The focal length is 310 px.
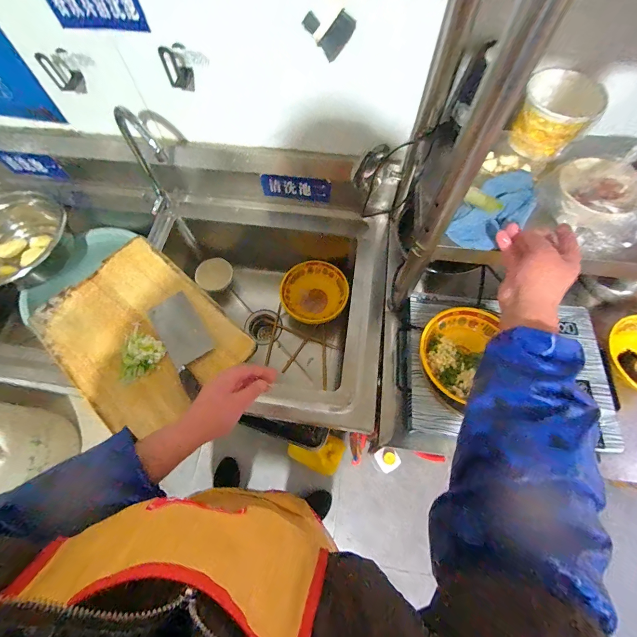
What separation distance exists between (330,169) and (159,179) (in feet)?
1.504

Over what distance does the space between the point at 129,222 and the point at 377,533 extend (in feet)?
4.427

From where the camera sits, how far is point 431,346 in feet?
1.854

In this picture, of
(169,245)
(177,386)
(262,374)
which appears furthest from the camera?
(169,245)

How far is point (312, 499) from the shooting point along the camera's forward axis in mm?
1247

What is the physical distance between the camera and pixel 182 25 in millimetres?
590

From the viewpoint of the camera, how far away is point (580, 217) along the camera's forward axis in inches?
18.07

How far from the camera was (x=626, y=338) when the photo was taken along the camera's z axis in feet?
2.090

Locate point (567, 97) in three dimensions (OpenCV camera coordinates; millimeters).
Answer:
(422, -374, 530)

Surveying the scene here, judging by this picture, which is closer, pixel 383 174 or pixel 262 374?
pixel 262 374

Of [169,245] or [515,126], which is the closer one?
[515,126]

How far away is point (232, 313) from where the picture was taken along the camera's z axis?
3.042ft

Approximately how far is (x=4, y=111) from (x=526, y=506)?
4.179 ft

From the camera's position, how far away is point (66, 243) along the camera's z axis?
0.899 m

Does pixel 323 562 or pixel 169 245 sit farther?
pixel 169 245

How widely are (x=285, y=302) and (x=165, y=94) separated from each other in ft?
1.796

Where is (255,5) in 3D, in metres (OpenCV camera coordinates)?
(-0.124, -0.613, 0.613)

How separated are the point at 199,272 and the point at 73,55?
52.6 centimetres

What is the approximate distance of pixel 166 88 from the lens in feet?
2.188

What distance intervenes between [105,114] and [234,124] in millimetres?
307

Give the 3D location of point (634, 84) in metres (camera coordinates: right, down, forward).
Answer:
(0.581, -0.432, 0.576)

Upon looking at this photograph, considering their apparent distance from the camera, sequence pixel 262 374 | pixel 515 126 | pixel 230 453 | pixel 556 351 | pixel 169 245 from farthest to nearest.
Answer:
pixel 230 453, pixel 169 245, pixel 515 126, pixel 262 374, pixel 556 351

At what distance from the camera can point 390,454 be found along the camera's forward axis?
108.5 cm
